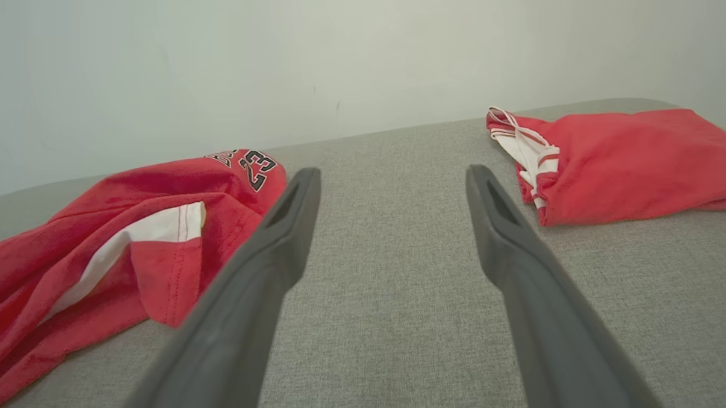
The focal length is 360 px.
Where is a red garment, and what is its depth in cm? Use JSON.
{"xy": [86, 274], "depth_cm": 23.5}
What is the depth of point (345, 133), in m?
0.68
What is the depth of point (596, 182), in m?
0.27
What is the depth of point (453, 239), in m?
0.28
